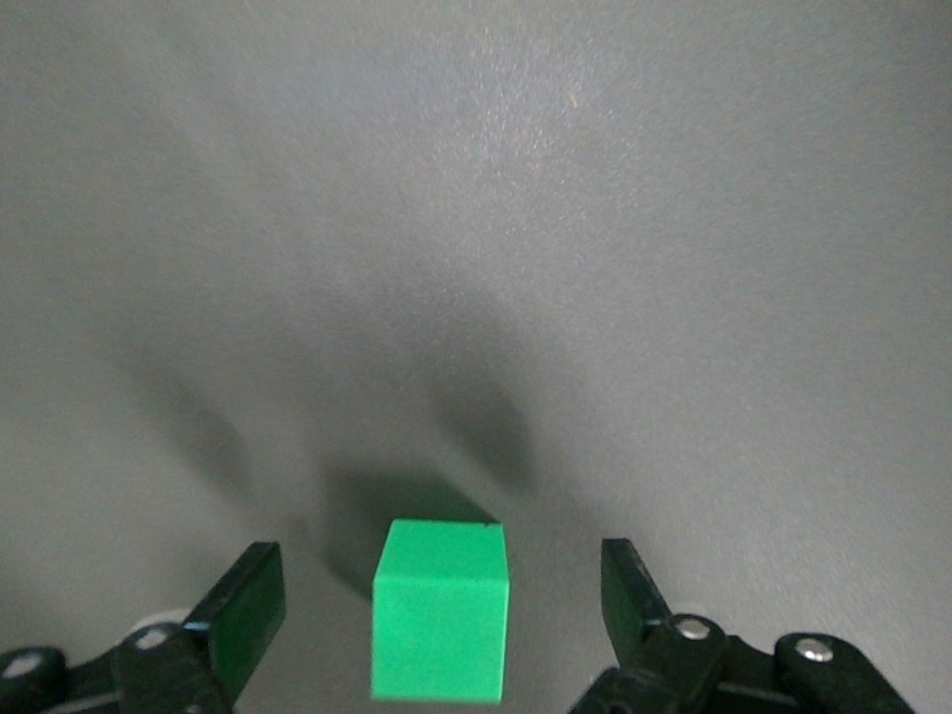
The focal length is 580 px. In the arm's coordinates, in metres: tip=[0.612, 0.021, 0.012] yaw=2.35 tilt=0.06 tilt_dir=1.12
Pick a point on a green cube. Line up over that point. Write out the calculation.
Green cube: at (441, 580)
Spot straight below the gripper: (444, 581)
Gap right in the picture ≈ -0.001 m
Gap up in the picture ≈ 0.011 m
Picture right, in the arm's axes = (cos(yaw), sin(yaw)) = (cos(2.35), sin(2.35)) = (-0.703, 0.711)
Picture up, in the arm's axes = (-sin(yaw), cos(yaw)) = (-0.711, -0.703)
Move = gap right · picture right + gap up · picture up = -0.001 · (-0.703, 0.711) + 0.011 · (-0.711, -0.703) = (-0.007, -0.008) m
New position = tip + move = (0.612, 0.021) + (-0.007, -0.008) = (0.605, 0.013) m
Length of the move = √((-0.007)² + (-0.008)²) = 0.011 m
Lined up to begin with (within 0.02 m)? 0.011 < 0.02, so yes
